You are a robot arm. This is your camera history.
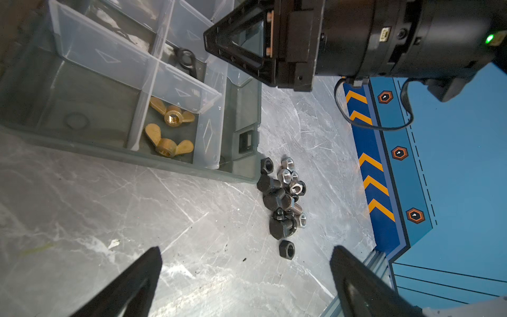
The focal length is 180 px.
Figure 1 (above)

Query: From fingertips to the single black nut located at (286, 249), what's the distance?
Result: ~20.7 centimetres
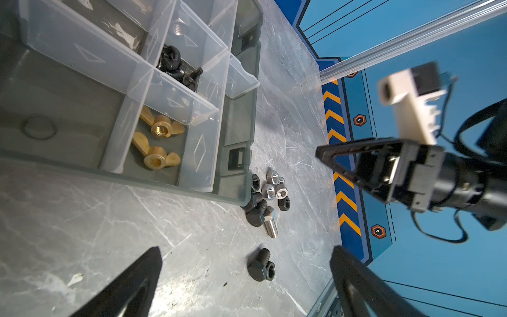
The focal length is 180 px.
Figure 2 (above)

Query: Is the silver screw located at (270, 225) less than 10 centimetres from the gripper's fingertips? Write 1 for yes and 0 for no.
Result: 0
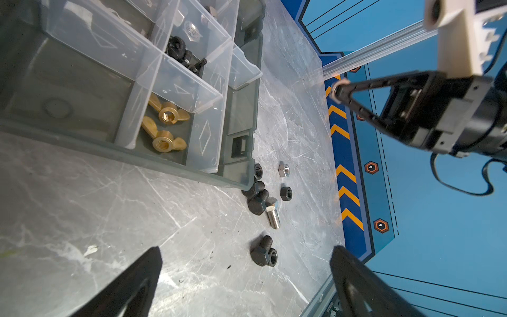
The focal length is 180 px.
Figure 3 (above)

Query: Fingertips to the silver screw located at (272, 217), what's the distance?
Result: ~21.3 centimetres
